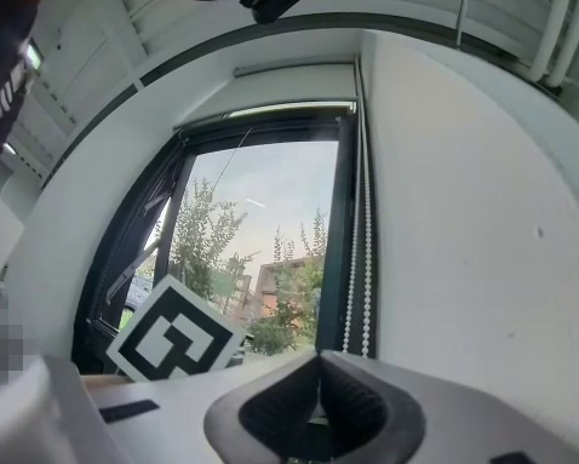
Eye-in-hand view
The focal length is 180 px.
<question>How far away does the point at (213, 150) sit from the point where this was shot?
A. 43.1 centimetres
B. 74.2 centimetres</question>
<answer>B. 74.2 centimetres</answer>
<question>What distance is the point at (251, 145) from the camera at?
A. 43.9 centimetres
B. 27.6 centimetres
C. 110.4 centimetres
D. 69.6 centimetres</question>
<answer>D. 69.6 centimetres</answer>
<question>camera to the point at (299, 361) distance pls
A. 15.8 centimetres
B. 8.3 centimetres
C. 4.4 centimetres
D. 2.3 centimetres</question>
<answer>B. 8.3 centimetres</answer>
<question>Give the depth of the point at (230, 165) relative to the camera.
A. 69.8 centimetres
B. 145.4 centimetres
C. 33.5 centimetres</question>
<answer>A. 69.8 centimetres</answer>
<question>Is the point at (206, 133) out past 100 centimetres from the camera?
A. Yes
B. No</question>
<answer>B. No</answer>
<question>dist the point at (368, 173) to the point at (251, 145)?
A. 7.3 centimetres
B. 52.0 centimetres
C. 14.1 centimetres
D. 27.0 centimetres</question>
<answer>B. 52.0 centimetres</answer>
